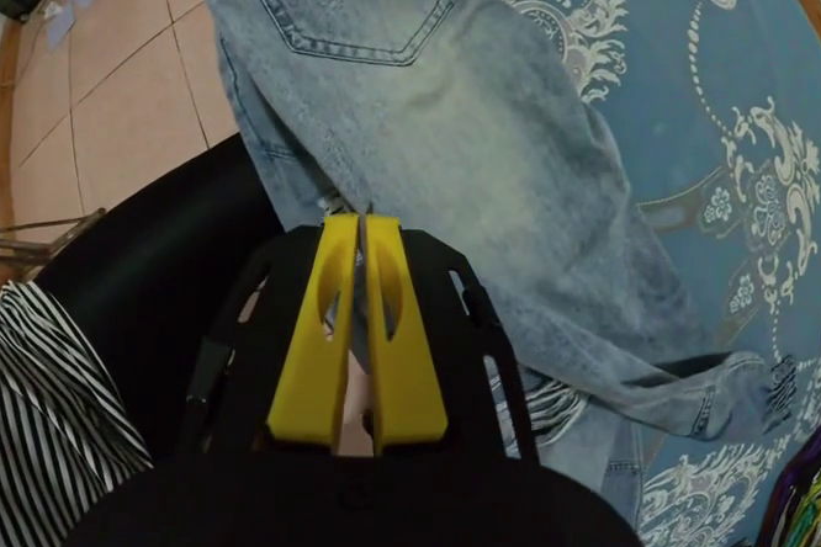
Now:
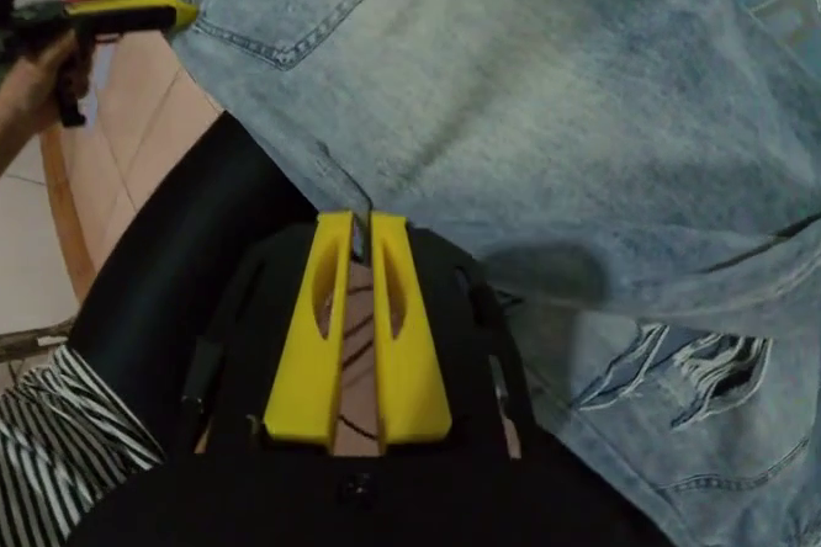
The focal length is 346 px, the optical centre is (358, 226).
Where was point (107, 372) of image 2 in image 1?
[84, 322]
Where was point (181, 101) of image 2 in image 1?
[156, 58]
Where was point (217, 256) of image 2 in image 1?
[203, 253]
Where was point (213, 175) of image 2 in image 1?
[218, 189]
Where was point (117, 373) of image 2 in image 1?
[94, 325]
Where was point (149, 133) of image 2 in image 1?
[115, 75]
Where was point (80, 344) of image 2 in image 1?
[60, 291]
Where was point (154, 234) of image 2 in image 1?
[155, 220]
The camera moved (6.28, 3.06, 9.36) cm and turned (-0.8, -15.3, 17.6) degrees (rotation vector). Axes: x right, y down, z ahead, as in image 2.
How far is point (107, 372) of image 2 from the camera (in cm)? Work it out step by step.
Match in image 1: (84, 322)
Lens distortion: too large to triangulate
Depth by eye: about 22.9 cm
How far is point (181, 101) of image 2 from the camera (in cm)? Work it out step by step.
Match in image 1: (156, 58)
Lens distortion: too large to triangulate
Depth by eye: about 106.8 cm
